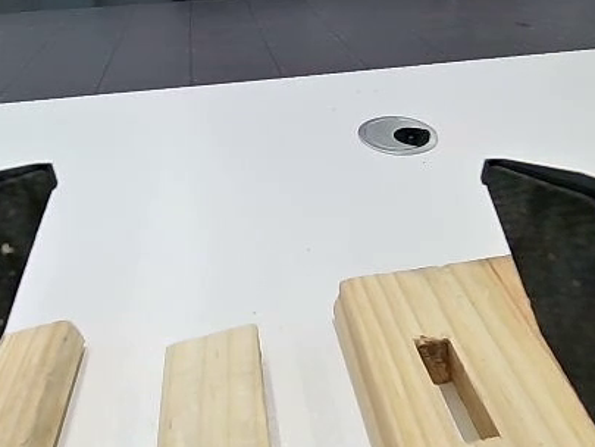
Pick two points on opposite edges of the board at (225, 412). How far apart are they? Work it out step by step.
Physical span ≈ 3.7 cm
Edge pixels: (160, 412), (265, 412)
Apparent span = 265 − 160 = 105 px
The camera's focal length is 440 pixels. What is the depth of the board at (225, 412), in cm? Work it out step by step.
Distance = focal length × physical span / apparent span = 440 × 3.7 / 105 = 15.5 cm
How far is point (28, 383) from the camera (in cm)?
16.3
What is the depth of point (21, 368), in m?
0.168
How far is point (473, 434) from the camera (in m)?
0.151
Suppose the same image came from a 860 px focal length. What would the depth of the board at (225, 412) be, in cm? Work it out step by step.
Distance = focal length × physical span / apparent span = 860 × 3.7 / 105 = 30.3 cm
